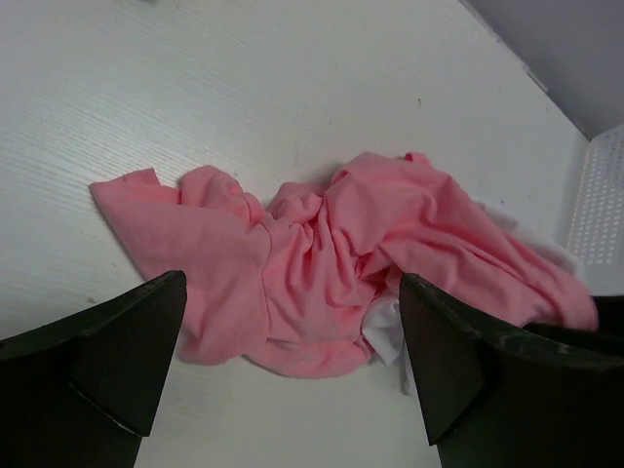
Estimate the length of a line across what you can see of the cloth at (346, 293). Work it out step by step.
Real span: about 20.0 cm
Endpoints: (337, 171), (352, 369)
Span in the image = sqrt((352 - 337)^2 + (369 - 171)^2) = 199 px
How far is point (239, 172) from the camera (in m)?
0.342
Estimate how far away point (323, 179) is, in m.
0.389
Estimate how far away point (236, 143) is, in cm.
34.1
